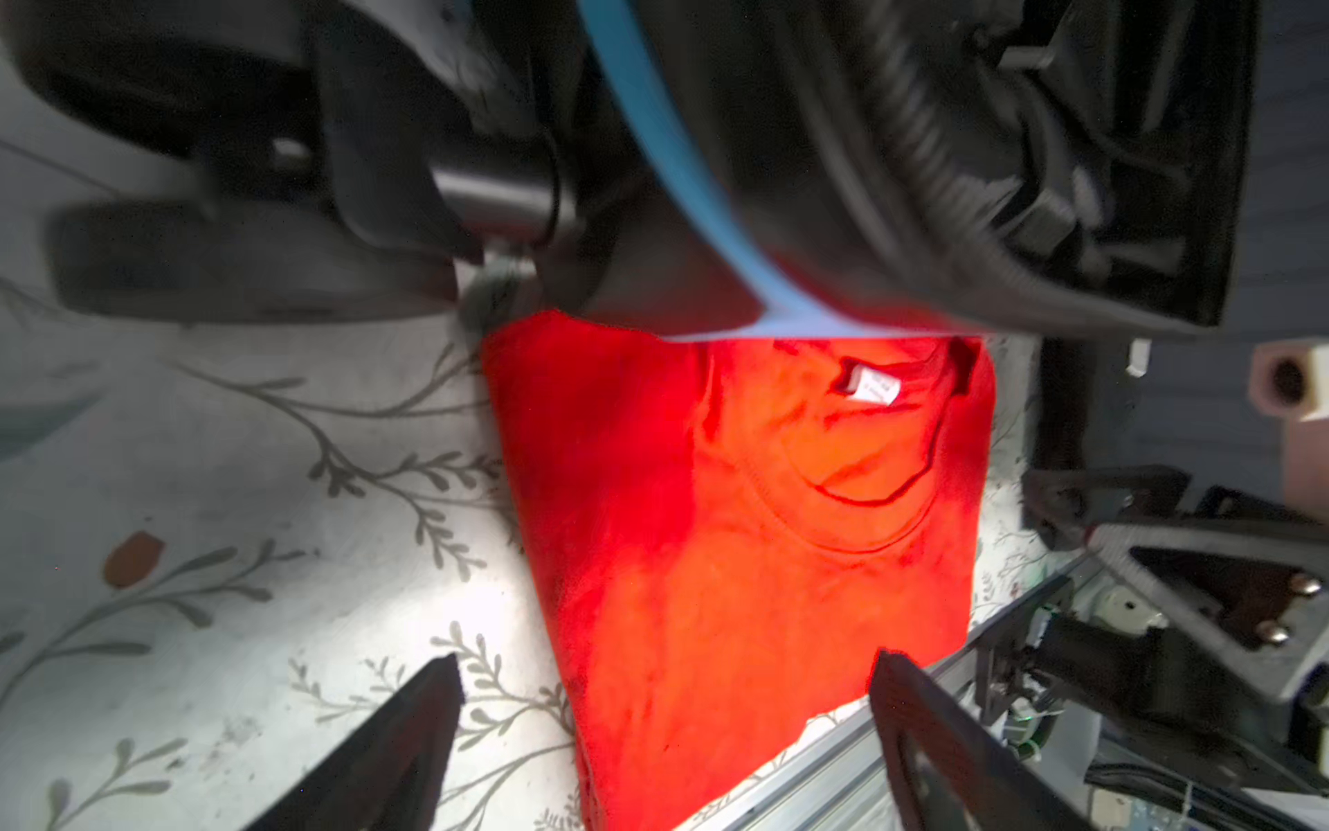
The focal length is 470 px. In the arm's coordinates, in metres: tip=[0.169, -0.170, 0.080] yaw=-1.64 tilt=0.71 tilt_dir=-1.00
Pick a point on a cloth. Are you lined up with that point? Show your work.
Cloth: pixel (749, 517)
Going straight down, the gripper lands at: (563, 596)
Error right in the image ≈ 0.078 m
Error up in the image ≈ 0.008 m
Image right, in the arm's axes = (cos(yaw), sin(yaw)) = (cos(-1.64), sin(-1.64)) = (-0.069, -0.998)
Image up, in the arm's axes = (-sin(yaw), cos(yaw)) = (0.998, -0.069)
Move = error right × image right + error up × image up = 0.078 × (-0.069, -0.998) + 0.008 × (0.998, -0.069) = (0.003, -0.078) m
Target = tip + move = (0.169, -0.170) + (0.003, -0.078) = (0.172, -0.248) m
Distance to move = √(0.003² + (-0.078)²) = 0.078 m
Lined up (within 0.02 m)? 0.078 ≥ 0.02, so no
